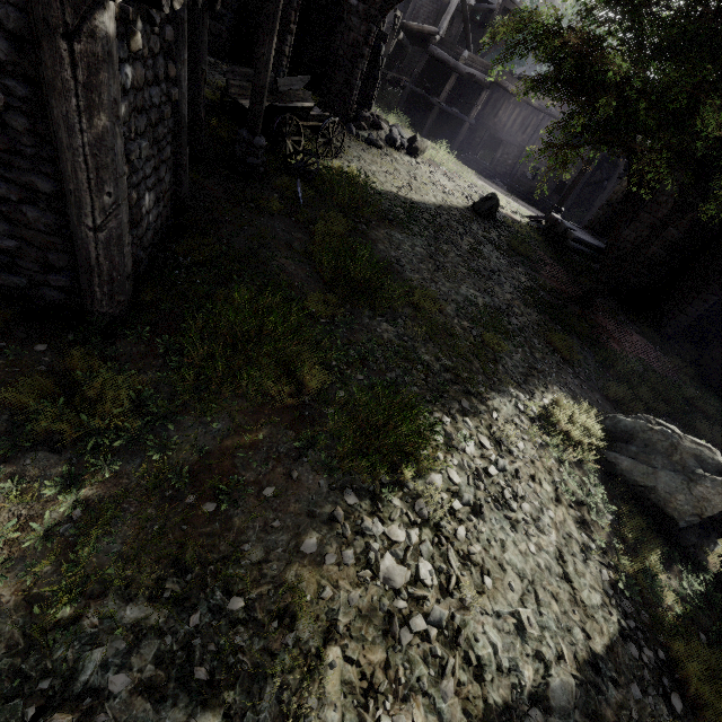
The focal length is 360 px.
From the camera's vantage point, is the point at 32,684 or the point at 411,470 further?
the point at 411,470

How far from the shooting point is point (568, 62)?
838cm

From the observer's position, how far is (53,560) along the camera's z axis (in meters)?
2.97

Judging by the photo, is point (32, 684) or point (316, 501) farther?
point (316, 501)

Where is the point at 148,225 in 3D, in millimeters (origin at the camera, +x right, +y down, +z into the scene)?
(-3007, -1923, 5105)

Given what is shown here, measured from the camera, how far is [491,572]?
404cm

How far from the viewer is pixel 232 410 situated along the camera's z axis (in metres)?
4.22

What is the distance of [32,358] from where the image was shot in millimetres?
4168

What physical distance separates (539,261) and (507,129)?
1812 centimetres

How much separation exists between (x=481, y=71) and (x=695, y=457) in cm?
2872

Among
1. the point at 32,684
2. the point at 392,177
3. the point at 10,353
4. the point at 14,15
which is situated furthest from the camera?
the point at 392,177

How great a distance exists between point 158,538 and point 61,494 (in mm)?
1031

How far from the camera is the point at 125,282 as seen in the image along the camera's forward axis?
14.7ft

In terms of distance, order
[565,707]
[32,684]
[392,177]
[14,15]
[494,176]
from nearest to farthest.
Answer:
[32,684] → [14,15] → [565,707] → [392,177] → [494,176]

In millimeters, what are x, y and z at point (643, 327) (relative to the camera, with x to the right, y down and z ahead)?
(10647, -1254, 13602)

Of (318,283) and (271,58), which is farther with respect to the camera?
(271,58)

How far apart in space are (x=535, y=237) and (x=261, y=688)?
60.5ft

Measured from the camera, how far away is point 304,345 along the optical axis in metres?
5.04

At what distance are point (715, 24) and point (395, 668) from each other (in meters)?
13.0

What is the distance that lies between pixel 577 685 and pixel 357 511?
2.71m

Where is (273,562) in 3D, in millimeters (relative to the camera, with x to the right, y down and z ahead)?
(-818, 1884, 3377)

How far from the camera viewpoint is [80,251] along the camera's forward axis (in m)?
4.03

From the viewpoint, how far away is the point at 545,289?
38.8 feet
